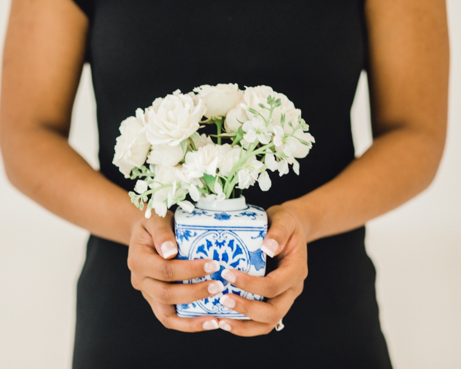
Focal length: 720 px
Could you tell me the width of the blue and white vase near x=223, y=246 in centimeters? Number only. Answer: 8.4
The flower arrangement near x=204, y=158, length end to end in centimeters? Number only. Answer: 17.9
Taking depth into account, what's the distance between the blue and white vase near x=223, y=246 and the flower arrangement near x=204, y=158 in centimeters? Number only. Answer: 8.8
